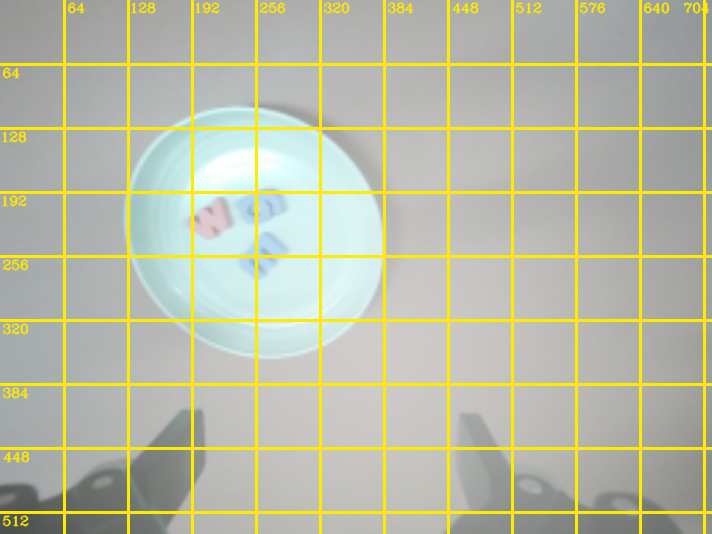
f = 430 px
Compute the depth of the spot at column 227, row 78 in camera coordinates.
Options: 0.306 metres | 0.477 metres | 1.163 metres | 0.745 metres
0.306 metres
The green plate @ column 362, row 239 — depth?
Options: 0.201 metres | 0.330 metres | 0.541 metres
0.330 metres
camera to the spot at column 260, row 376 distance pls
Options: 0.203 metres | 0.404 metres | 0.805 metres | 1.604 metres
0.404 metres
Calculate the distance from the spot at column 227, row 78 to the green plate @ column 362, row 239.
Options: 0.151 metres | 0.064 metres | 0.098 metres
0.151 metres
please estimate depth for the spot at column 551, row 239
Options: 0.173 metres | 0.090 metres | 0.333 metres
0.333 metres
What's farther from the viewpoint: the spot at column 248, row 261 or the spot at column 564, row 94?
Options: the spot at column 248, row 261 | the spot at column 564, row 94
the spot at column 248, row 261
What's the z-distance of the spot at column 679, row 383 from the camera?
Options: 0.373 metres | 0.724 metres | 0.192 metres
0.373 metres
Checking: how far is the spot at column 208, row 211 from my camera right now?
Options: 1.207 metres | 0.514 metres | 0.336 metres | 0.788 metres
0.336 metres
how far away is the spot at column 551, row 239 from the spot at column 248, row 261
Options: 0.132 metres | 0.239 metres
0.239 metres
